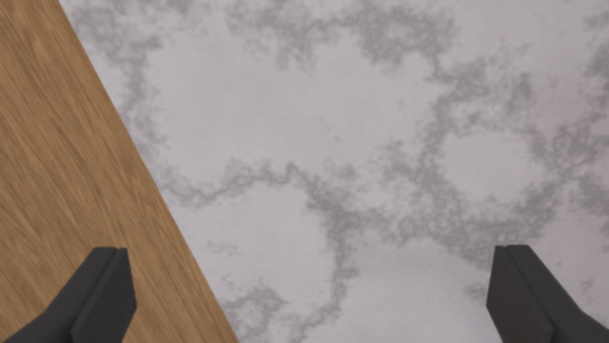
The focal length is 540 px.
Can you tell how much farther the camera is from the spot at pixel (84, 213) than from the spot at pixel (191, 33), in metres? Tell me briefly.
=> Estimated 1.11 metres.
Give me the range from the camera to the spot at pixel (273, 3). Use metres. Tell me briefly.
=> Approximately 0.27 metres.
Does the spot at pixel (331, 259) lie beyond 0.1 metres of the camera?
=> Yes
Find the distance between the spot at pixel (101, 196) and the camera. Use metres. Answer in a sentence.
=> The spot at pixel (101, 196) sits about 1.37 metres away.
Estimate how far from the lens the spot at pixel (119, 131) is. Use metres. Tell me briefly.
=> Depth: 1.29 metres.
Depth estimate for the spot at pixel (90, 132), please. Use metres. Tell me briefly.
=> Approximately 1.29 metres.
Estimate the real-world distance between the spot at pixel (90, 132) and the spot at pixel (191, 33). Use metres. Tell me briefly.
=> About 1.11 metres.
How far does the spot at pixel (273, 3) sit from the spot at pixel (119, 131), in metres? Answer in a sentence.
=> The distance is about 1.11 metres.
